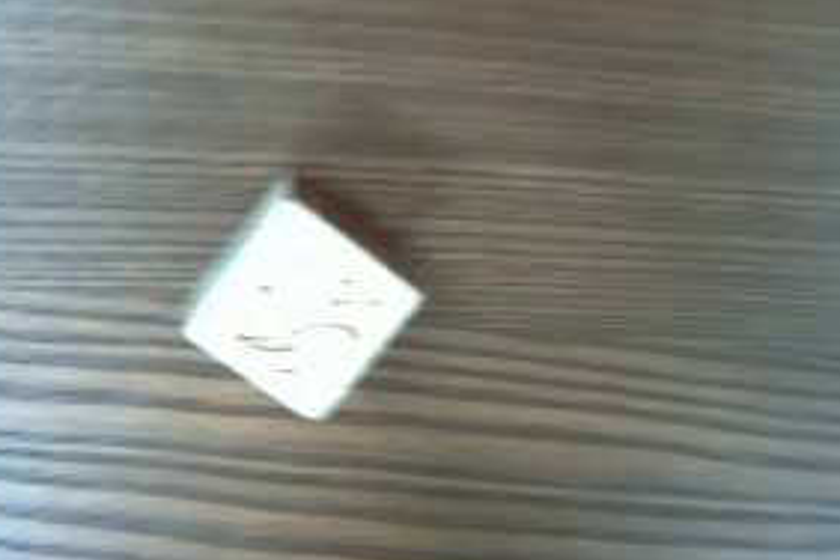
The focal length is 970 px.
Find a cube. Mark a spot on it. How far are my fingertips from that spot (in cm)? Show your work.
Where the fingertips would meet: at (428, 523), depth ≈ 9.5 cm
Cube: at (305, 302), depth ≈ 16.8 cm
Forward = object depth - fingertip depth = 16.8 - 9.5 = 7.3 cm
Right of the fingertips ≈ -2.2 cm
Down from the fingertips ≈ -1.3 cm
Distance = √(forward² + right² + down²) = √(7.3² + (-2.2)² + (-1.3)²) = 7.7 cm
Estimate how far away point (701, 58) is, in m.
0.202
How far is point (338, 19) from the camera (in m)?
0.191
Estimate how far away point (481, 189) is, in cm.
20.1
